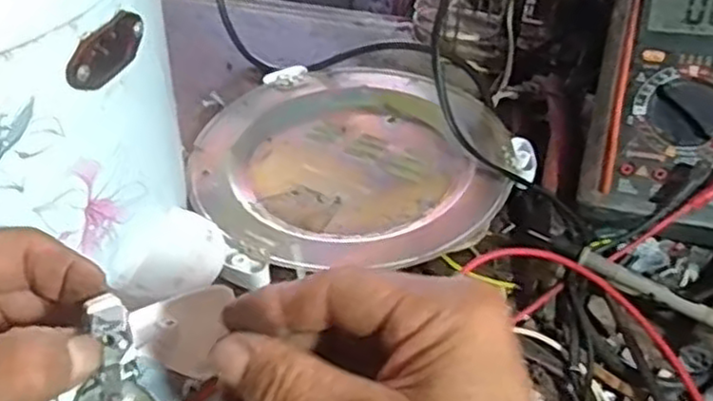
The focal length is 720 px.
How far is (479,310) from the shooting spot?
212 millimetres

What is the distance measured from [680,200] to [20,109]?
34.0 cm

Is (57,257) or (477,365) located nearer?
(477,365)

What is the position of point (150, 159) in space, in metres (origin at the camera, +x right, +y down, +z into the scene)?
(-0.103, -0.021, 0.361)

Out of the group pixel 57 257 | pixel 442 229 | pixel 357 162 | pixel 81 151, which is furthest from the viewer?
pixel 357 162

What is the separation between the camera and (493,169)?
1.511 ft

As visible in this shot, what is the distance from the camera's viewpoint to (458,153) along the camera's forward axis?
476 millimetres

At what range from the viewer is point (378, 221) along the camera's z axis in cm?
43.4

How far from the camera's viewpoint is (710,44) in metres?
0.438

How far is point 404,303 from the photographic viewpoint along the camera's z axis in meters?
0.218

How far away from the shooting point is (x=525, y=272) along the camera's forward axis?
0.423 meters

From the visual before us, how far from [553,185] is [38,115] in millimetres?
297

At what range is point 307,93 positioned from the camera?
1.751 ft

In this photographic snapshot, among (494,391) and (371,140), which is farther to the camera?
(371,140)

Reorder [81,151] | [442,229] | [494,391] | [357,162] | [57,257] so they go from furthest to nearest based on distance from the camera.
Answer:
1. [357,162]
2. [442,229]
3. [81,151]
4. [57,257]
5. [494,391]

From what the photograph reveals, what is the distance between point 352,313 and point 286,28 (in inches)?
17.44

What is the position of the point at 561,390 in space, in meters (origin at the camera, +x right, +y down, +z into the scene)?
(0.106, 0.098, 0.372)

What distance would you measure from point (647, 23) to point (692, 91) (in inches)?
2.08

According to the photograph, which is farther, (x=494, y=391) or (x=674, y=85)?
(x=674, y=85)

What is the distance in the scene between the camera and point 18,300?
27.6 centimetres

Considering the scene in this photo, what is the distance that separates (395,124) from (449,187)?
3.09 inches

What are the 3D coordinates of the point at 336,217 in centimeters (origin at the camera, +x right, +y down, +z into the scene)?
(-1.2, 1.0, 43.9)

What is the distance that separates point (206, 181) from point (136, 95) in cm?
13.2
